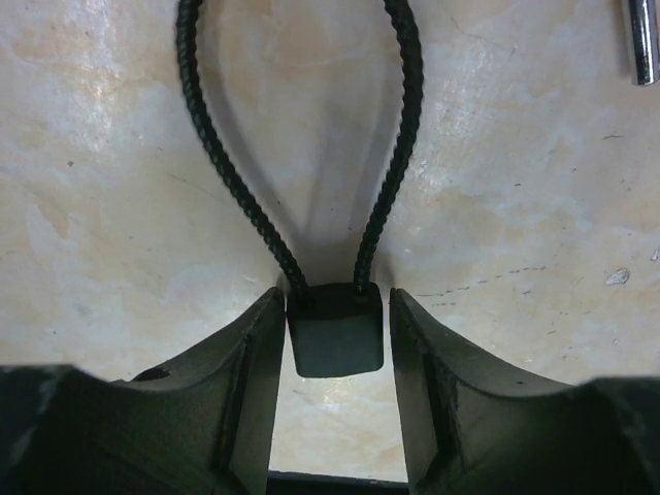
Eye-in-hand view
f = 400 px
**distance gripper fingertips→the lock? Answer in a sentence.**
It measures 1.4 cm.

